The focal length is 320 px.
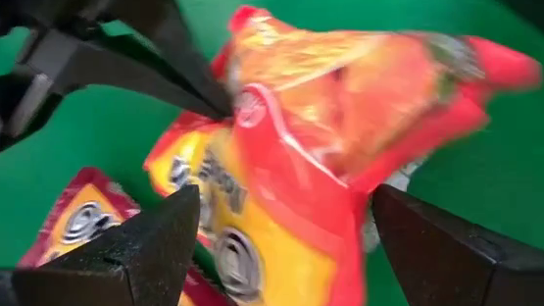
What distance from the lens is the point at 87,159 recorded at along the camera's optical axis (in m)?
0.213

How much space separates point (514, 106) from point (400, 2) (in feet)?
0.238

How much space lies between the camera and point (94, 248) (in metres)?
0.064

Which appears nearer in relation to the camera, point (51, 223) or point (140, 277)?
point (140, 277)

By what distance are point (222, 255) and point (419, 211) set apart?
78 millimetres

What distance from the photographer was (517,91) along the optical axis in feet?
0.429

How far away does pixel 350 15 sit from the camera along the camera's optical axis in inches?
6.64

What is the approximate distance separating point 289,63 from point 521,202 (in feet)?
0.335

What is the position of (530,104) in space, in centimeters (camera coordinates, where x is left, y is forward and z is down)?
(-10.3, 12.8, -1.9)

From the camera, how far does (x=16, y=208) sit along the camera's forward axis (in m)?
0.228

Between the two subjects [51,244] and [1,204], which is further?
[1,204]

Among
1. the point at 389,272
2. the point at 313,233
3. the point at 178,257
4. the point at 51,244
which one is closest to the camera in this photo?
the point at 178,257

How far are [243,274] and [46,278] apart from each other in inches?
3.54

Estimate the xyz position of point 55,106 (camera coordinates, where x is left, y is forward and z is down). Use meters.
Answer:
(0.118, 0.170, -0.025)

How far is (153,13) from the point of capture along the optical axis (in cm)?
14.3

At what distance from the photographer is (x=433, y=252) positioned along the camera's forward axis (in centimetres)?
7.7

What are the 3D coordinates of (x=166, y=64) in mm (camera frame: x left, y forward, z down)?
(56, 168, -47)

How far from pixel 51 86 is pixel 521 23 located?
0.220 m

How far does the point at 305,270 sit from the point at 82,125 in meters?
0.196

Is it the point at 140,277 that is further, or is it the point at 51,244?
the point at 51,244

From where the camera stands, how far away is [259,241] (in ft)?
0.388

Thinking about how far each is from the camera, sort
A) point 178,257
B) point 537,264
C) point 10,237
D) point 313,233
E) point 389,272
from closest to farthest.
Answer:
point 537,264 < point 178,257 < point 313,233 < point 389,272 < point 10,237

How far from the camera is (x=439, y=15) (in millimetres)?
151
